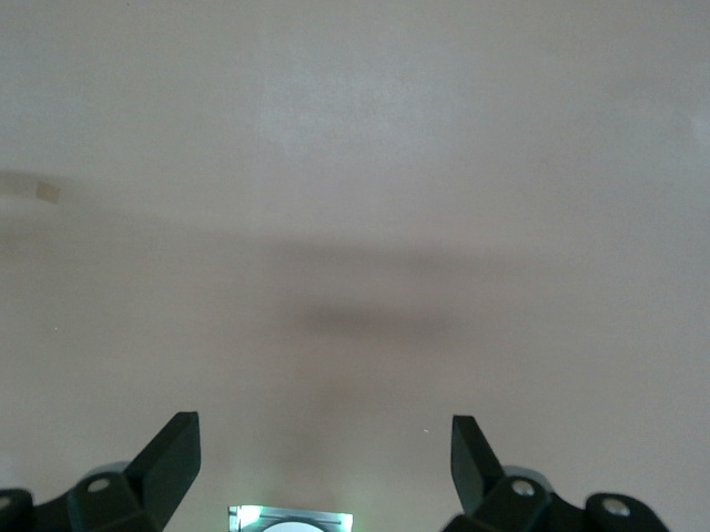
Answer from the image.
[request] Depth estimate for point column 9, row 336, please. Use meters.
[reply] 0.619
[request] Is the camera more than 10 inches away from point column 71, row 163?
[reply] yes
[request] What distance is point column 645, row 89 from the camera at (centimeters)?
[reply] 53.4
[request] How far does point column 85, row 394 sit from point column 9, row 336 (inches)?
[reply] 5.3
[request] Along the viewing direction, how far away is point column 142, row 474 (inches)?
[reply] 4.4
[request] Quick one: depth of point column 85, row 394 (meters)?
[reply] 0.639
